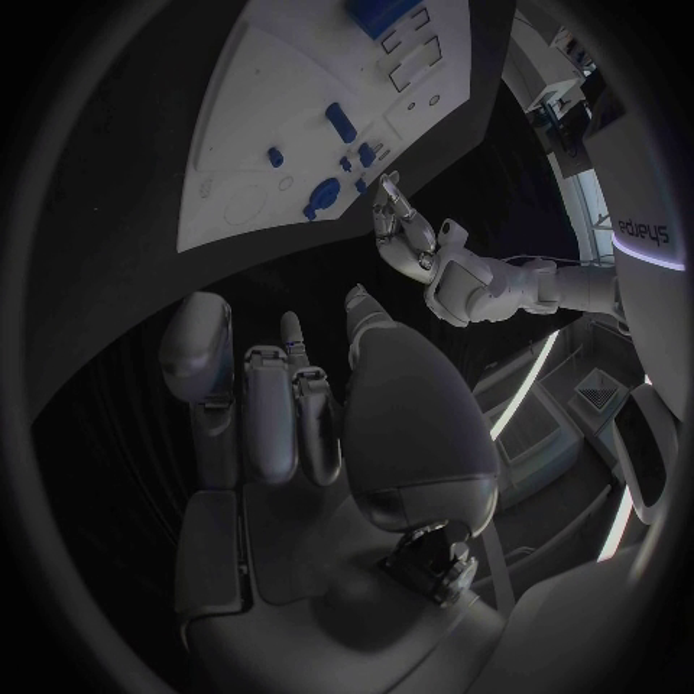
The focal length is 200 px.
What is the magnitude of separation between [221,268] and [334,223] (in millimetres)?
314

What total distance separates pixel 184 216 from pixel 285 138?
128 mm

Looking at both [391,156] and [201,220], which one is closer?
[201,220]

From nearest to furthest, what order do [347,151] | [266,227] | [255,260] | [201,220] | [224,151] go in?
1. [224,151]
2. [201,220]
3. [347,151]
4. [266,227]
5. [255,260]

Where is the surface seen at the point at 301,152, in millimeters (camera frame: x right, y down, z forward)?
(-48, -182, 181)

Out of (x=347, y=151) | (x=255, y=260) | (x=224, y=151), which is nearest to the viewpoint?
(x=224, y=151)

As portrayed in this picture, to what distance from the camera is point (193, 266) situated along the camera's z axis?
0.238 meters

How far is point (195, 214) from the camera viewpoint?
0.163 m

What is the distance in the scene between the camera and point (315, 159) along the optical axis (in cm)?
21.2

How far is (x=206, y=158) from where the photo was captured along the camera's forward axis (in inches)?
4.20

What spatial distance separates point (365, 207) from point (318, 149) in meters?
0.360

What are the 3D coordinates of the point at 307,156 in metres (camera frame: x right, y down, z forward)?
(-0.044, -0.189, 0.195)

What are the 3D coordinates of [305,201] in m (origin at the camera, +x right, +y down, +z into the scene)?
(-0.064, -0.205, 0.303)

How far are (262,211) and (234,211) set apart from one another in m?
0.049

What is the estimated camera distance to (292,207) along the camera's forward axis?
0.293 meters

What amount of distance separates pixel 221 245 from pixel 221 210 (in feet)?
0.260

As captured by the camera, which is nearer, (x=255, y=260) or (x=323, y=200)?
(x=323, y=200)

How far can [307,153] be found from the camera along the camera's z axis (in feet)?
0.624

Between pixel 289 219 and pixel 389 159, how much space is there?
0.735 feet

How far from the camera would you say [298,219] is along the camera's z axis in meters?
0.341

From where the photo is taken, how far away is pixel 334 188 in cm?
29.9

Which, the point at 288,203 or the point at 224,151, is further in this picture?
the point at 288,203

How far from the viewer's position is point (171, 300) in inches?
9.83
